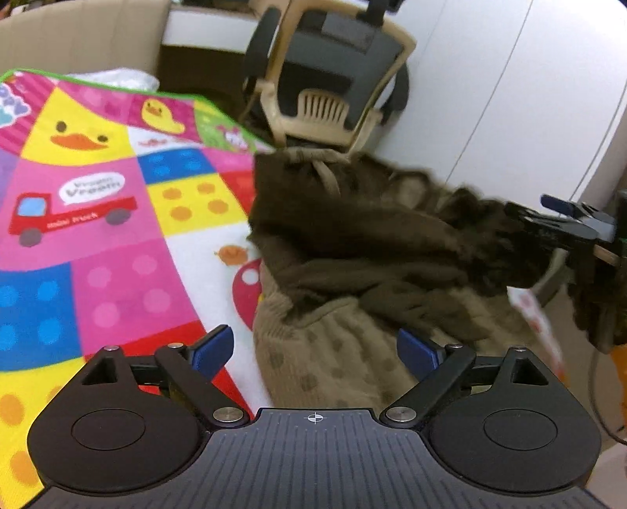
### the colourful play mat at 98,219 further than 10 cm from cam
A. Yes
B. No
A

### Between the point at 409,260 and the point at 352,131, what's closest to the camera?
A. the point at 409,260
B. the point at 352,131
A

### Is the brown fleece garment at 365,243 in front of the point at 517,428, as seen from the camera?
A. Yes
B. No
B

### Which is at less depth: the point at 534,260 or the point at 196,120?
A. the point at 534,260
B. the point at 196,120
A

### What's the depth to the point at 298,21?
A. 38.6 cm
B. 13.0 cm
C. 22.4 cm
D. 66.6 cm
D

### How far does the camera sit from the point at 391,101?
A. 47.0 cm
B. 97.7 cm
B

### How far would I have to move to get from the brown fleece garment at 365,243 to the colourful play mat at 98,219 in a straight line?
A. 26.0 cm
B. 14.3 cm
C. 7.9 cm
A

